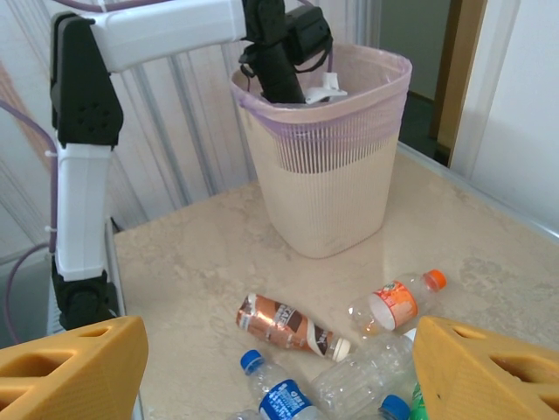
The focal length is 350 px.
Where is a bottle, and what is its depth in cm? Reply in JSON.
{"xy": [395, 304], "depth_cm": 47.6}
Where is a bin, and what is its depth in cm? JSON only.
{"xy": [323, 157], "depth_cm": 48.3}
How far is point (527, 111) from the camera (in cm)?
65.2
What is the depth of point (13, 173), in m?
0.675
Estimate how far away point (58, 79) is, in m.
0.363
